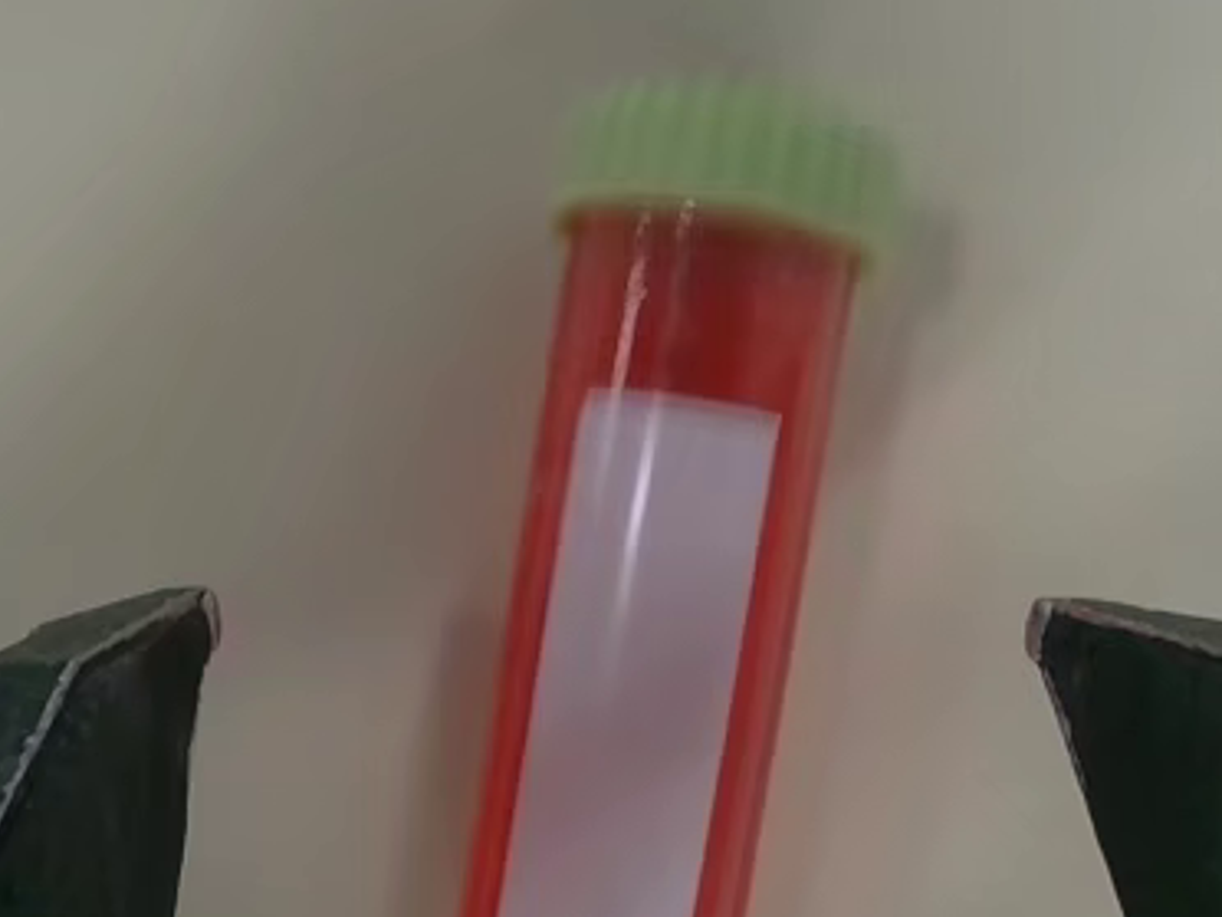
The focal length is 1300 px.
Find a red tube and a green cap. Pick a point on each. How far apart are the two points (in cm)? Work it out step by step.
Red tube: pixel (701, 320), depth ≈ 12.4 cm
Green cap: pixel (717, 146), depth ≈ 12.1 cm
Offset across the image ≈ 1.6 cm
Depth offset = 12.4 - 12.1 = 0.3 cm
Total distance = sqrt(offset across the image^2 + depth offset^2) = sqrt(1.6^2 + 0.3^2) = 1.6 cm
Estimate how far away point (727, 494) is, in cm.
12.5
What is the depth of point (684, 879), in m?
0.125
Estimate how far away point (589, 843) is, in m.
0.124
